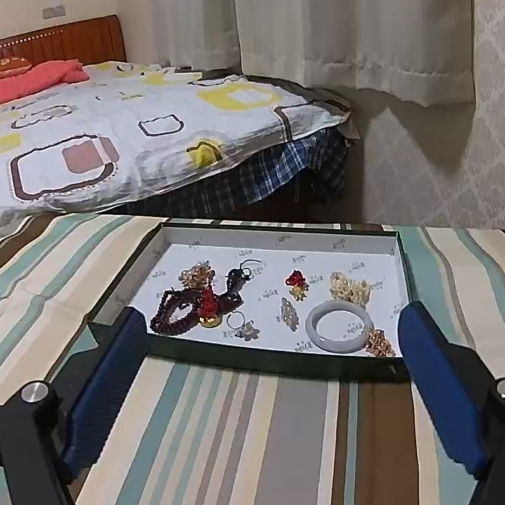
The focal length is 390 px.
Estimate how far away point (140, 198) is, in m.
0.82
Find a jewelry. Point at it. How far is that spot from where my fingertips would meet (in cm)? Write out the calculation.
Where the fingertips would meet: at (272, 318), depth ≈ 12.9 cm
Jewelry: at (351, 290), depth ≈ 41.8 cm
Ahead = object depth - fingertip depth = 41.8 - 12.9 = 28.9 cm
Right of the fingertips ≈ 9.0 cm
Down from the fingertips ≈ 5.2 cm
Distance = √(ahead² + right² + down²) = √(28.9² + 9.0² + 5.2²) = 30.7 cm
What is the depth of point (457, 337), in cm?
35.7
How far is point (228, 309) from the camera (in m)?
0.42
